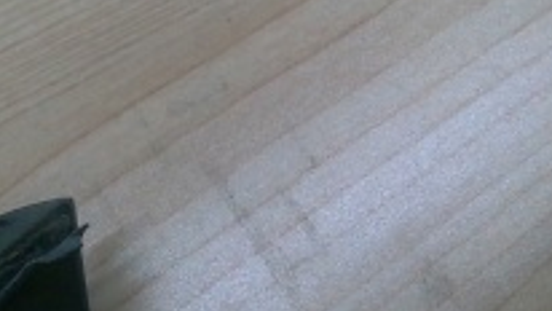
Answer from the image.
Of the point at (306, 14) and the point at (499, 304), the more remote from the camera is the point at (306, 14).
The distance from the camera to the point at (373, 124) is 110 mm.
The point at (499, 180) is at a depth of 104 mm.
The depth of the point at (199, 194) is 107 mm.
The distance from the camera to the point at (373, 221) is 103 mm.
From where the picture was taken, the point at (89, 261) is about 103 mm away.
